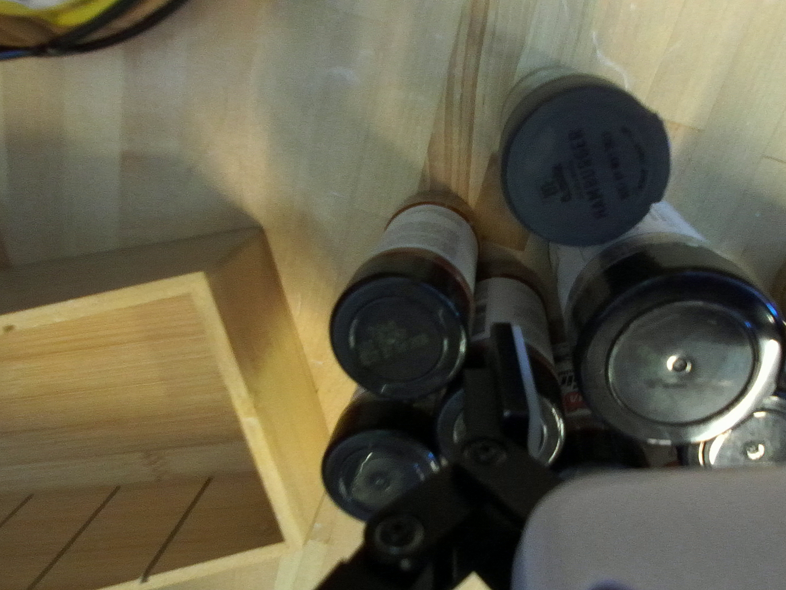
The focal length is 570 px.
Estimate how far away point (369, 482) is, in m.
0.200
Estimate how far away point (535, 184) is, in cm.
15.0
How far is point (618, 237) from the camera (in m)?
0.153
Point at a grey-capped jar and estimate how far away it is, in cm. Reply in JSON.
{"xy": [587, 164], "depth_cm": 14.6}
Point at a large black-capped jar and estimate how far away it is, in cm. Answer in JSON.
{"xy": [679, 355], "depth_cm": 14.8}
